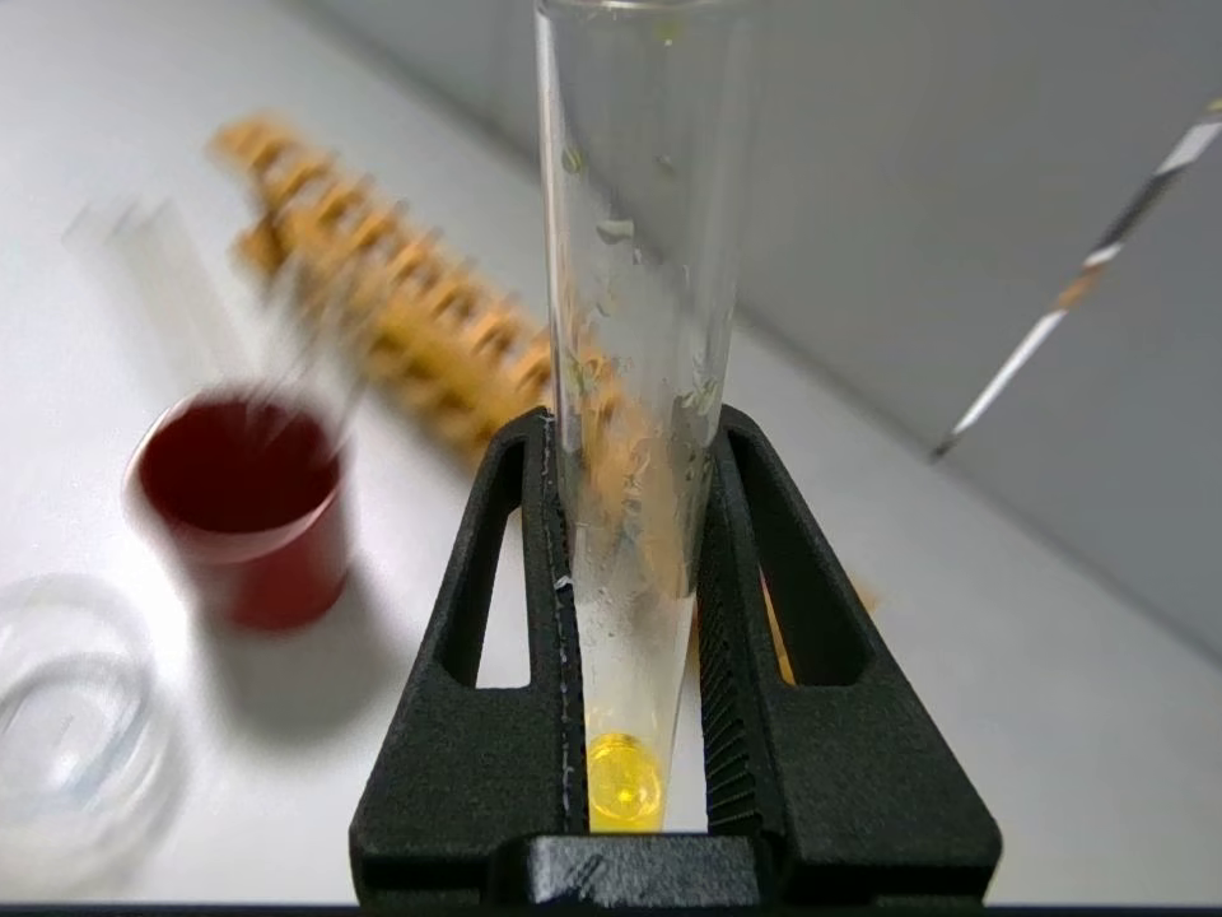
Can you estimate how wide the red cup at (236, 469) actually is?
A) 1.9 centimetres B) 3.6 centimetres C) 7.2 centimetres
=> C)
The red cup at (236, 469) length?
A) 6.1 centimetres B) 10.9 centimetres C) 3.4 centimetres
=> B)
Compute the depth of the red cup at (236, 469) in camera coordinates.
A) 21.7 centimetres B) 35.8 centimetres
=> B)
